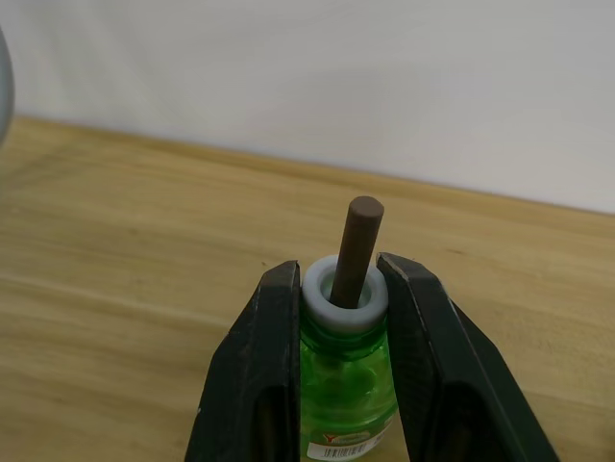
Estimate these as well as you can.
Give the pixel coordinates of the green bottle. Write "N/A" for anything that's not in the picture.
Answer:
(345, 370)
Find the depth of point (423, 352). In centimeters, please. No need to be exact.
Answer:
about 7 centimeters
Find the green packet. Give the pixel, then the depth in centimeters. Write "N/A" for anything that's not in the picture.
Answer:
N/A
